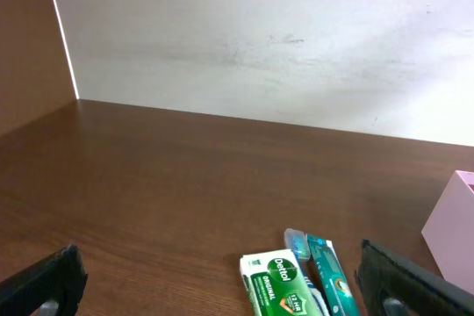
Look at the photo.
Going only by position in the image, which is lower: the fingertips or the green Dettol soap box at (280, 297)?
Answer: the green Dettol soap box at (280, 297)
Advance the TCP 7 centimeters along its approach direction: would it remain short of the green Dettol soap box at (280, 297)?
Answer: yes
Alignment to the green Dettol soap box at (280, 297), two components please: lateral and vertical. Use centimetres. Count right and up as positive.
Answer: +4.9, -13.9
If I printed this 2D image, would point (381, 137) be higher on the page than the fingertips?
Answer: yes
